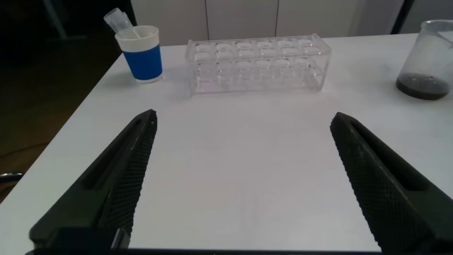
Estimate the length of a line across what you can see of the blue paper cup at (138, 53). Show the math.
Actual size ≈ 10.9 cm
Edge pixels: (136, 26), (141, 82)
Size in the image = √((141 − 136)² + (82 − 26)²) = 56 px
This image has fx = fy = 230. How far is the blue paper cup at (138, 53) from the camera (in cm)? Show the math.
Distance from the camera = focal length × actual size / size in the image = 230 × 10.9 / 56 = 44.8 cm
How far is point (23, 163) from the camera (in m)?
1.353
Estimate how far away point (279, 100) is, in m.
0.389
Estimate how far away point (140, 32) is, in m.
0.445
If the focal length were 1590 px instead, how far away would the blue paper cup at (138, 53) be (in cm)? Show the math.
Distance from the camera = focal length × actual size / size in the image = 1590 × 10.9 / 56 = 309.5 cm
